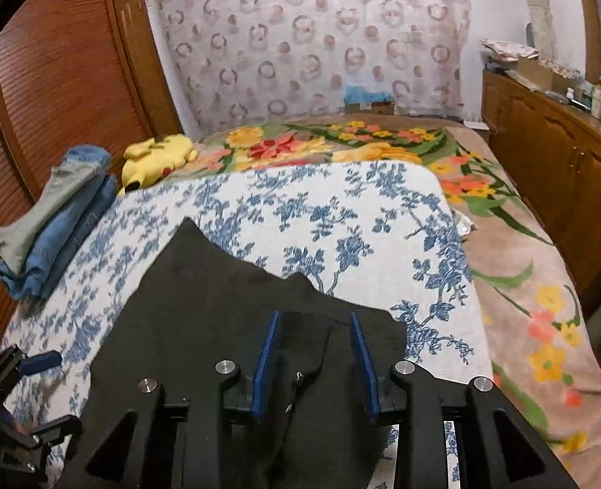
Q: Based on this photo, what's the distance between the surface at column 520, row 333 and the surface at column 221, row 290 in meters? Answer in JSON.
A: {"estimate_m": 0.501}
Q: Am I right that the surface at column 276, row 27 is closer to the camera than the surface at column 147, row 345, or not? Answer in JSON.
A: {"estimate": false}
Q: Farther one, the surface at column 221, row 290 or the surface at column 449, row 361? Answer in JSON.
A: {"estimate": "surface at column 221, row 290"}
